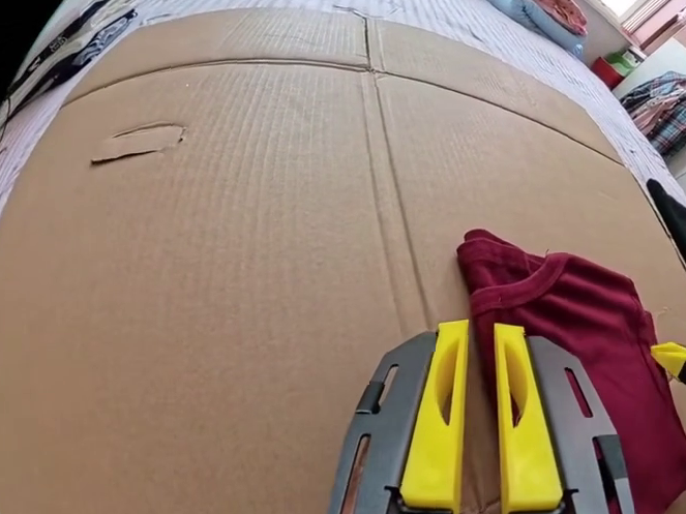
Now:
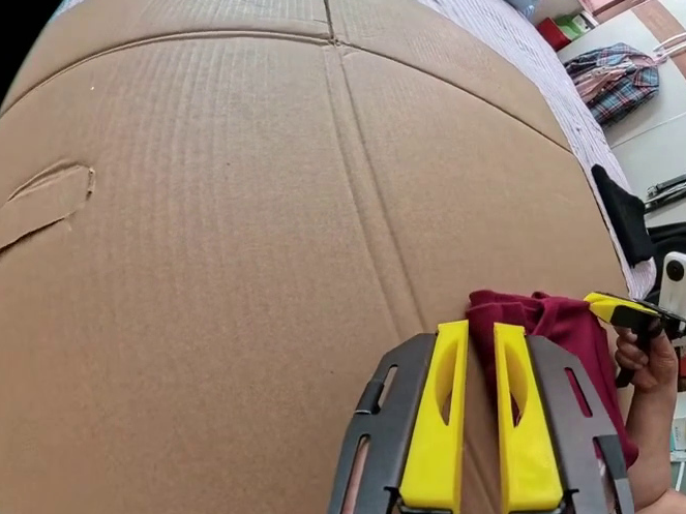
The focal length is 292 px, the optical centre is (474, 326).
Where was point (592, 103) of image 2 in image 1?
[651, 135]
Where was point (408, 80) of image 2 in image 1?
[435, 93]
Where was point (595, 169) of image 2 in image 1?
[650, 183]
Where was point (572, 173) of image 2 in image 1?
[615, 180]
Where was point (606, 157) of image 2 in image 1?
[665, 178]
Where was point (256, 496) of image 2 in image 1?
[220, 339]
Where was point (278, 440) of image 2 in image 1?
[257, 301]
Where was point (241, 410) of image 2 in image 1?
[238, 273]
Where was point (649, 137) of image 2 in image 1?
out of view
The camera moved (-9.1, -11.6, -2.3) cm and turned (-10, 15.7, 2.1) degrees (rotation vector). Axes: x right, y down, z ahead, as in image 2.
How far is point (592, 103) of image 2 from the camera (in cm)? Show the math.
Same point in image 1: (651, 135)
Lens distortion: too large to triangulate
Depth by eye ≈ 197.8 cm
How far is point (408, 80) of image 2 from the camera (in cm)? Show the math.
Same point in image 1: (435, 93)
Lens distortion: too large to triangulate
Depth by eye ≈ 33.5 cm
